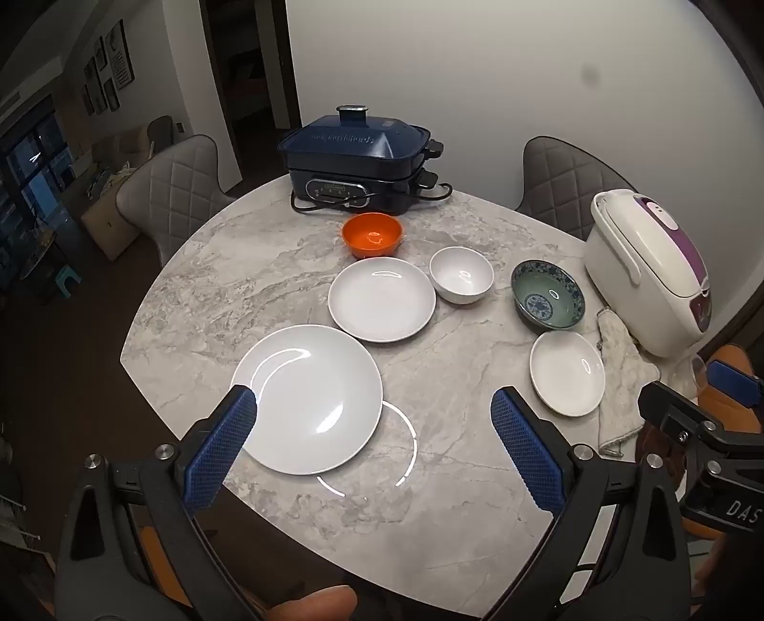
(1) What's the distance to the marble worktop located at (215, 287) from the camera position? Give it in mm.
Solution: Roughly 525 millimetres.
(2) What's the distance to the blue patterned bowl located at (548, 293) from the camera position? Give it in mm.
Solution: Roughly 465 millimetres.
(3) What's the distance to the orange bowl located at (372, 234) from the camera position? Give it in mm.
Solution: Roughly 565 millimetres.
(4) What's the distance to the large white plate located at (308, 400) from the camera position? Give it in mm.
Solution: Roughly 390 millimetres.
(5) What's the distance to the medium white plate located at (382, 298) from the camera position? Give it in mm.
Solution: Roughly 491 millimetres.
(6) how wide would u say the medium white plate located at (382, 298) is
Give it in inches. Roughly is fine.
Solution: Roughly 7 inches.
